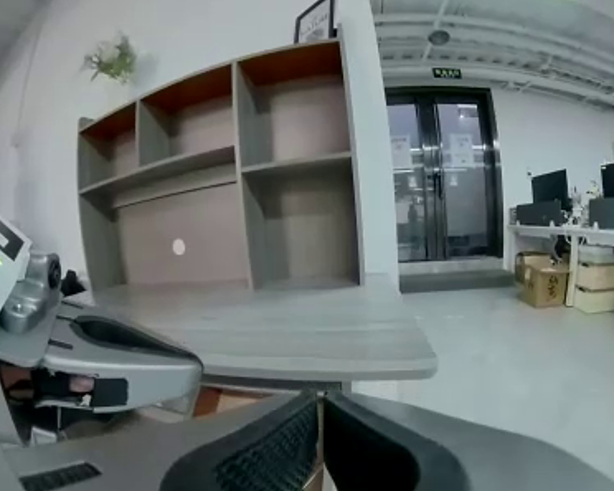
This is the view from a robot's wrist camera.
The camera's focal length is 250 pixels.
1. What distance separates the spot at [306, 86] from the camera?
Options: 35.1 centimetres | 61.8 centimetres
61.8 centimetres
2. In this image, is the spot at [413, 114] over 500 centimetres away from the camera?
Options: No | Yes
No
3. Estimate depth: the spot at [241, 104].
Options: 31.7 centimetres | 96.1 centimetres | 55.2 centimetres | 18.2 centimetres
55.2 centimetres
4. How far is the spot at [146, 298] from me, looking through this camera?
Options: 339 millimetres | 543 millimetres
543 millimetres
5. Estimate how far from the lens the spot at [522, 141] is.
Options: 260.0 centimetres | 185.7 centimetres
260.0 centimetres
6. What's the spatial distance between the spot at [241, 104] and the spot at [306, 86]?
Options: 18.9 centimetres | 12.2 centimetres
18.9 centimetres
